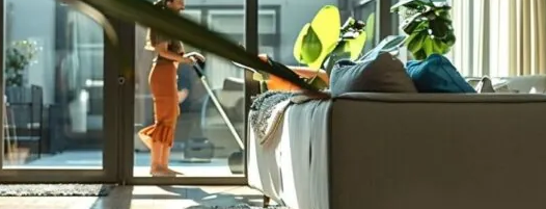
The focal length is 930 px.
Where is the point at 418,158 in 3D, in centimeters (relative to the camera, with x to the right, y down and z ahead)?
(44, 16, 286)

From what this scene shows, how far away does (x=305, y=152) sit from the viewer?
127 inches

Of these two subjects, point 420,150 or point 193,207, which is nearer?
point 420,150

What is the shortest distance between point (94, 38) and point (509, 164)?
427 cm

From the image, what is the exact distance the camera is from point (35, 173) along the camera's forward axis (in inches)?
255

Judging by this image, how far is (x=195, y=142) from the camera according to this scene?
21.6 ft

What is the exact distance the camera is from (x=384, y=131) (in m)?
2.84

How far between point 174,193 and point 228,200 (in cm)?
57

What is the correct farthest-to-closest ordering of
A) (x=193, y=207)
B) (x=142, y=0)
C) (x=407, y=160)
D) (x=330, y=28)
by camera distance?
(x=330, y=28)
(x=193, y=207)
(x=407, y=160)
(x=142, y=0)

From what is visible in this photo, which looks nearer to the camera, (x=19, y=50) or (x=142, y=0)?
(x=142, y=0)

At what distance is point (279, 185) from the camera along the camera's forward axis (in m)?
3.92

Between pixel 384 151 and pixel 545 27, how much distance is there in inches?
163

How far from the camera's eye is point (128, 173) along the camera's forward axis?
21.4 ft

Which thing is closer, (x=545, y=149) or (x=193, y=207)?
(x=545, y=149)

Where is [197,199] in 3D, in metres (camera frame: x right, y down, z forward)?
(-0.45, 0.57, 5.61)

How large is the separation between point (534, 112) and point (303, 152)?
2.62 ft

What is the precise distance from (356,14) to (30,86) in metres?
2.37

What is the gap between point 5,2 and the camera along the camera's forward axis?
256 inches

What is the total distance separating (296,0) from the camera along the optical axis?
6.67 m

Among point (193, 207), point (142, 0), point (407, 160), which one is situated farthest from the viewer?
point (193, 207)

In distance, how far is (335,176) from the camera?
2.81m

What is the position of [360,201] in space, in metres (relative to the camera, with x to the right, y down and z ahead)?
(0.26, 0.29, 2.82)

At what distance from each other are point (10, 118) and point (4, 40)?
55 cm
